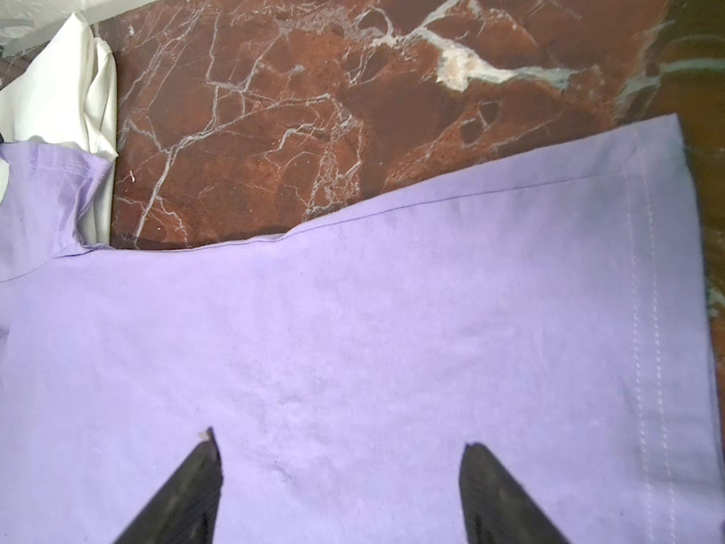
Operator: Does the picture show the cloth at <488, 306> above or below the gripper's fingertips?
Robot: above
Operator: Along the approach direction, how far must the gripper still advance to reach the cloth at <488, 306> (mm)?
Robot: 84 mm
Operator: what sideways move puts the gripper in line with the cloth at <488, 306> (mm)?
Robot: right: 73 mm
